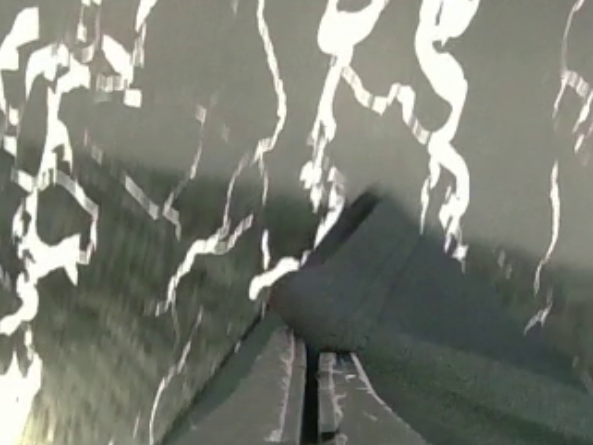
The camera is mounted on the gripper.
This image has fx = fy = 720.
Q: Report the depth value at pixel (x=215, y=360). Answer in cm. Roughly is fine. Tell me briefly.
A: Somewhere near 26 centimetres.
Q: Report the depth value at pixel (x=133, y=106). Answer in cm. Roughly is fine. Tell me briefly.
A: Somewhere near 27 centimetres.
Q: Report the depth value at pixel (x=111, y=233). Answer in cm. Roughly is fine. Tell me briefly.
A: Somewhere near 26 centimetres.
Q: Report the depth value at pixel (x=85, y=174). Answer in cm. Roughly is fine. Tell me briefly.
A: Somewhere near 27 centimetres.
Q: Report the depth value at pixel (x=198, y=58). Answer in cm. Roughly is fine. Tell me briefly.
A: Somewhere near 28 centimetres.
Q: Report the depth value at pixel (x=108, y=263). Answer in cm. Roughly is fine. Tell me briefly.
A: Somewhere near 26 centimetres.
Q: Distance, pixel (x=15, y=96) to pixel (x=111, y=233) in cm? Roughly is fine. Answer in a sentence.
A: I get 6 centimetres.
